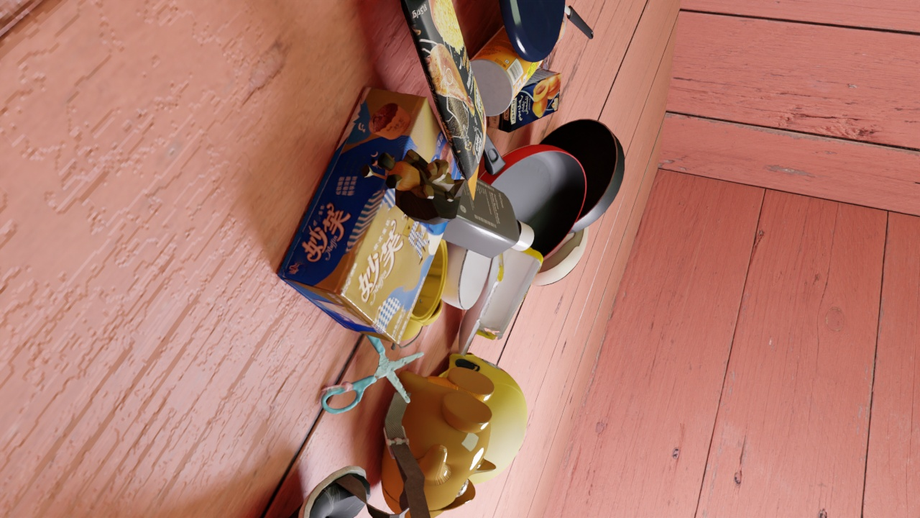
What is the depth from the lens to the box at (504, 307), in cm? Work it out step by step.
Opposite edges: (518, 250), (464, 354)
Physical span across the view ≈ 17.5 cm
Span in pixels = √((518 − 464)² + (354 − 250)²) = 117 px
Focal length ≈ 660 px
Depth = focal length × physical span ÷ span in pixels = 660 × 17.5 ÷ 117 = 98.7 cm
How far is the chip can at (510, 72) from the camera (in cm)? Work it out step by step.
Opposite edges: (541, 60), (490, 116)
Physical span across the view ≈ 10.2 cm
Span in pixels = √((541 − 490)² + (116 − 60)²) = 76 px
Depth = focal length × physical span ÷ span in pixels = 660 × 10.2 ÷ 76 = 88.6 cm
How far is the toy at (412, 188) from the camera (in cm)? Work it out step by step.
Opposite edges: (384, 152), (454, 218)
Physical span across the view ≈ 8.1 cm
Span in pixels = √((454 − 384)² + (218 − 152)²) = 96 px
Depth = focal length × physical span ÷ span in pixels = 660 × 8.1 ÷ 96 = 55.7 cm
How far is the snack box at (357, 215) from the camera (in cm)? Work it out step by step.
Opposite edges: (427, 98), (328, 316)
Physical span across the view ≈ 23.5 cm
Span in pixels = √((427 − 328)² + (316 − 98)²) = 239 px
Depth = focal length × physical span ÷ span in pixels = 660 × 23.5 ÷ 239 = 64.9 cm
